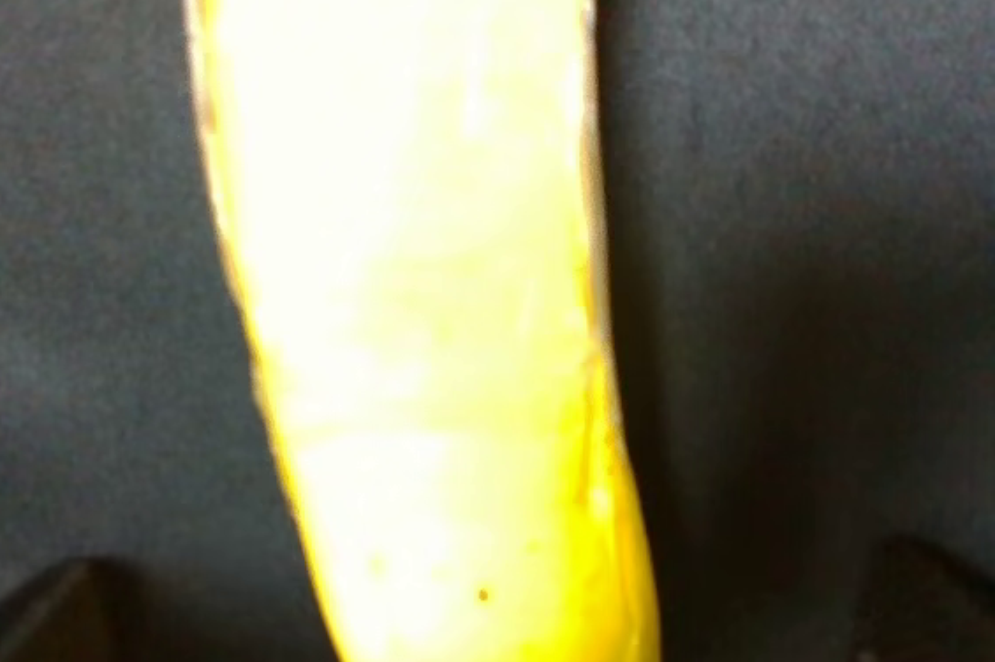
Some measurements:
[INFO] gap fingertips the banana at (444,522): 3.7 centimetres.
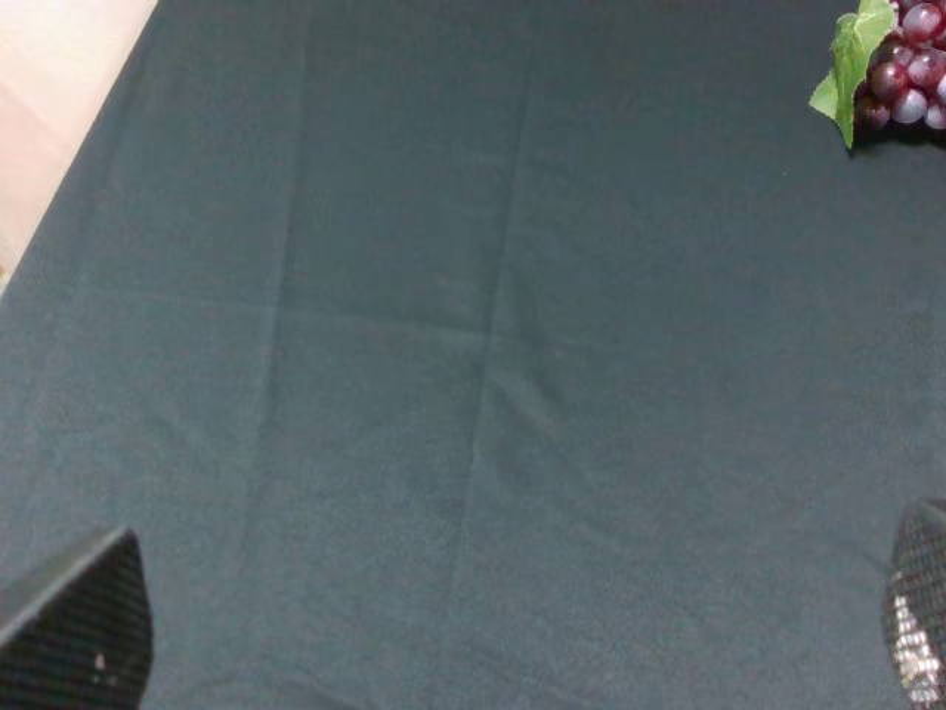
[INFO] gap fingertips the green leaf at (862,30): 44.0 centimetres.
